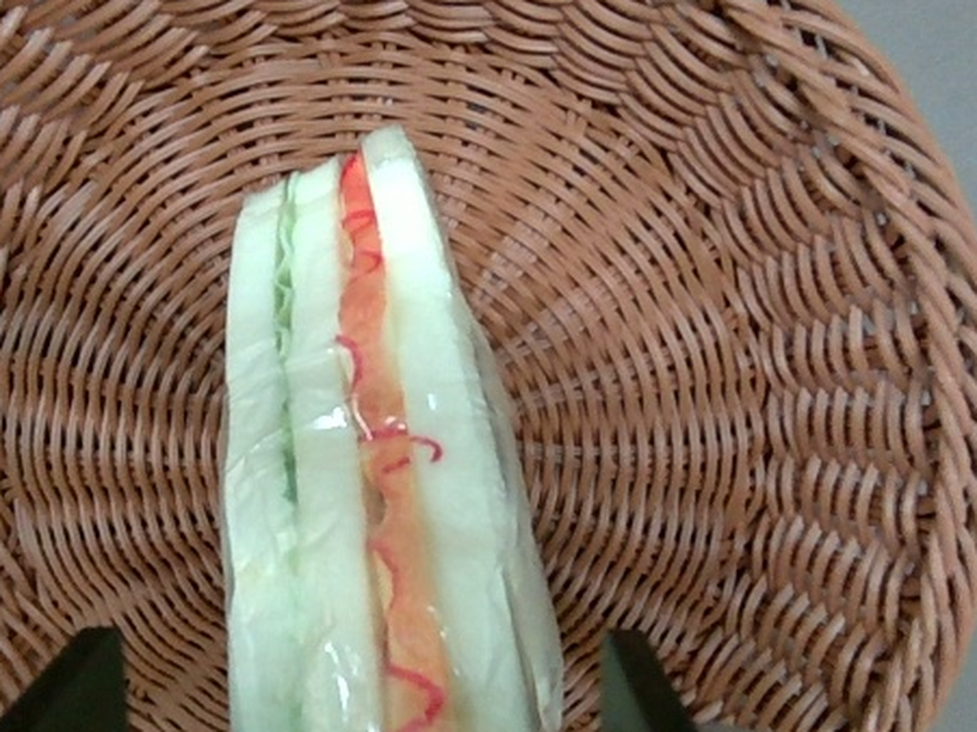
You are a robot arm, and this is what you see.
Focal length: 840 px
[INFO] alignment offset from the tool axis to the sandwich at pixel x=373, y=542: right 2 mm / up 29 mm
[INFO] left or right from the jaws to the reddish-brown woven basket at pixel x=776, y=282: right
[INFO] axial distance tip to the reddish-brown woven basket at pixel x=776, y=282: 58 mm
